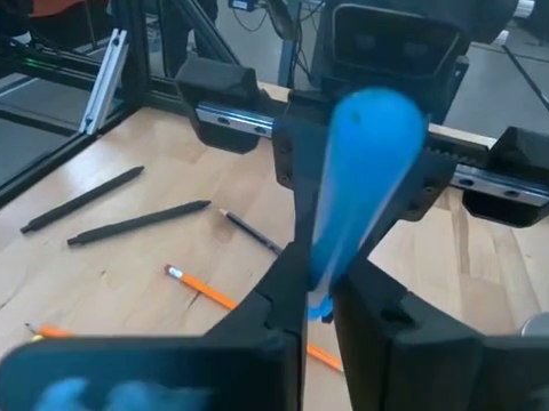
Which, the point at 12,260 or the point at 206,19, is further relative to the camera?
the point at 206,19

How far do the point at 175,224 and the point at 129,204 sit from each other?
0.058 metres

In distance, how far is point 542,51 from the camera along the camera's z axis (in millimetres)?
3624

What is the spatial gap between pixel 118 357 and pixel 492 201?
18.3 centimetres

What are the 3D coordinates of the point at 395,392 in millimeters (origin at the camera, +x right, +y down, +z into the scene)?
(20, 31, 60)

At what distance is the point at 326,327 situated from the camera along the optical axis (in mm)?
311

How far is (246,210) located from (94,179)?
0.583 feet

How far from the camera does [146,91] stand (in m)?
0.557

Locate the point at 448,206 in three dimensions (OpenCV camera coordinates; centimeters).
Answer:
(21.9, 0.1, 45.8)

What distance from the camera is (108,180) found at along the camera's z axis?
0.426 metres

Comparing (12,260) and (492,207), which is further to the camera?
(12,260)

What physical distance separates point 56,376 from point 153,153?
0.467m

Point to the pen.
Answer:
(374,126)

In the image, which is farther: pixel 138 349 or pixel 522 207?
pixel 522 207

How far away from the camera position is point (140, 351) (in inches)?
1.36

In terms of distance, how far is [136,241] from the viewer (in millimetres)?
362

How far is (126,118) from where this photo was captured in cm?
54.0

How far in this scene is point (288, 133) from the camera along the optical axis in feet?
0.532
